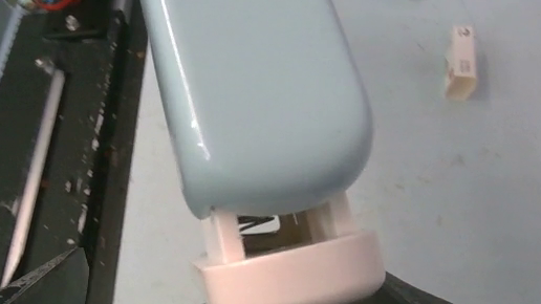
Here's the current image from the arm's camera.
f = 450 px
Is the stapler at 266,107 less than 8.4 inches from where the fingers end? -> Yep
